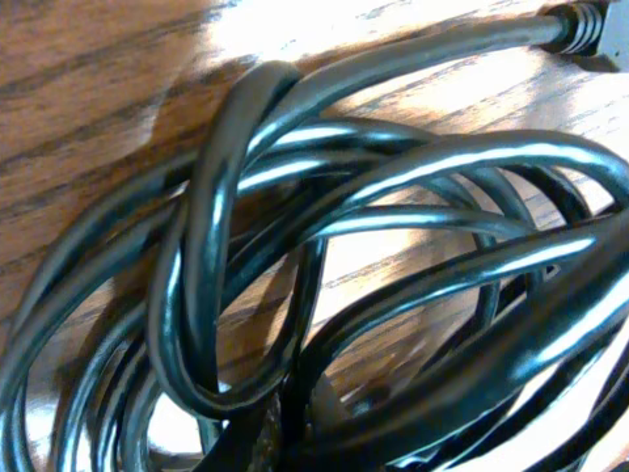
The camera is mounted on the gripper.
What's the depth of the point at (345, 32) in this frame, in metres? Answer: 0.064
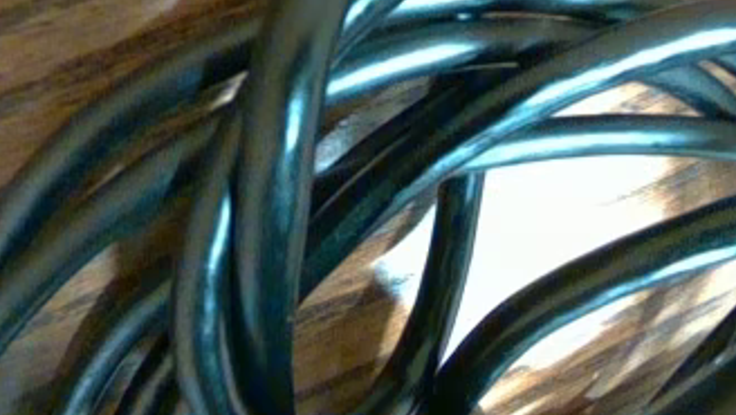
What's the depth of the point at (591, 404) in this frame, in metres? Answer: 0.117
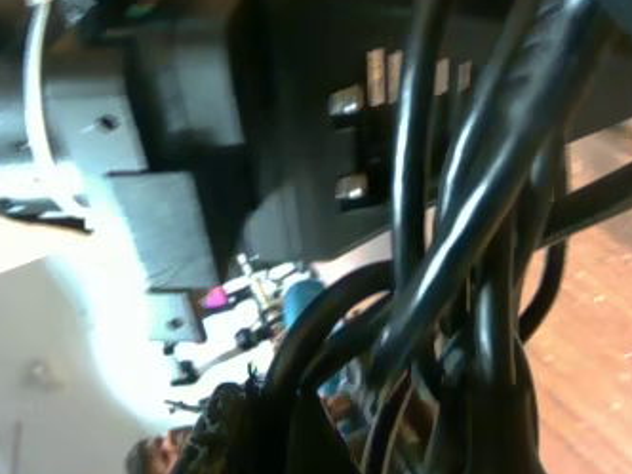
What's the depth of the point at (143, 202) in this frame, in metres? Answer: 0.102
